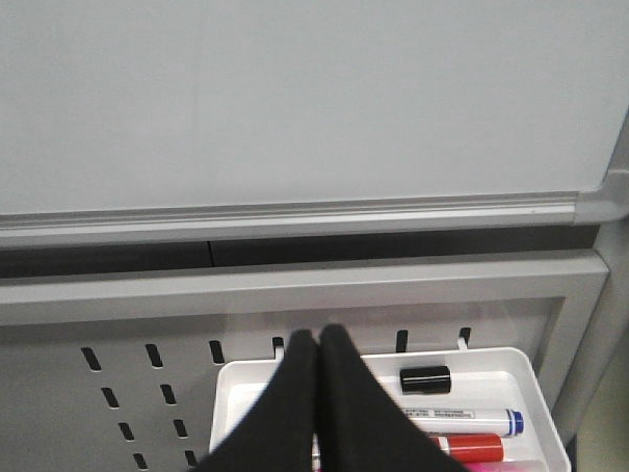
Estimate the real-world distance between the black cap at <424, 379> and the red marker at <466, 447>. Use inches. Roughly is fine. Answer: 2 inches
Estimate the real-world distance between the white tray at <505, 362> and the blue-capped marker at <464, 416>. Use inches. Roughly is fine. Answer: 2 inches
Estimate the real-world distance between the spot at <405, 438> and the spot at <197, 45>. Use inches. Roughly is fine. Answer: 7 inches
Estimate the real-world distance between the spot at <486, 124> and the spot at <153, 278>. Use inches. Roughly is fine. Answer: 8 inches
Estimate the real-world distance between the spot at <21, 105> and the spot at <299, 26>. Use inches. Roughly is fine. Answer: 5 inches
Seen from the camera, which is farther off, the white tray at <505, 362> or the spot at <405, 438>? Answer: The white tray at <505, 362>
